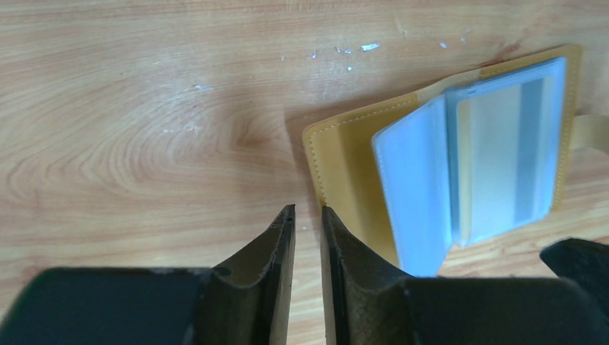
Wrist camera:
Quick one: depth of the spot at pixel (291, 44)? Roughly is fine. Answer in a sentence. As far as I can tell, the spot at pixel (291, 44) is 5 inches from the camera.
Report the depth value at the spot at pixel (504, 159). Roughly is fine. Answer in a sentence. The z-distance from the camera to the spot at pixel (504, 159) is 7 inches.
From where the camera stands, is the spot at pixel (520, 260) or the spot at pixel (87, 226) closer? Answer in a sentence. Looking at the spot at pixel (520, 260) and the spot at pixel (87, 226), the camera sits closer to the spot at pixel (87, 226).
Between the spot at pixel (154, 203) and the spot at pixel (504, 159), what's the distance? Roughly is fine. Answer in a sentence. The actual distance between the spot at pixel (154, 203) and the spot at pixel (504, 159) is close to 7 inches.
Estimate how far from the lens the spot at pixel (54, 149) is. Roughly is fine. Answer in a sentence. The range from the camera to the spot at pixel (54, 149) is 5 inches.
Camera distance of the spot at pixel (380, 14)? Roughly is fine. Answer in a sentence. The distance from the camera to the spot at pixel (380, 14) is 6 inches.
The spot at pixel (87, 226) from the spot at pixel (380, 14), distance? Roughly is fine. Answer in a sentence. Measured point to point, the spot at pixel (87, 226) and the spot at pixel (380, 14) are 7 inches apart.
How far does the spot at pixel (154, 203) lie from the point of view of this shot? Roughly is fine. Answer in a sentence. The spot at pixel (154, 203) is at a depth of 6 inches.
